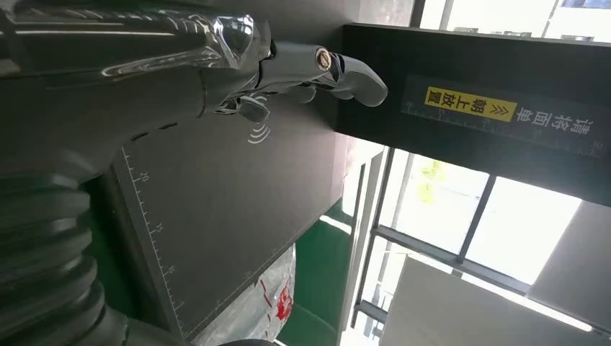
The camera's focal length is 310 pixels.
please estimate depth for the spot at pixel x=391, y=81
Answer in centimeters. 27.6
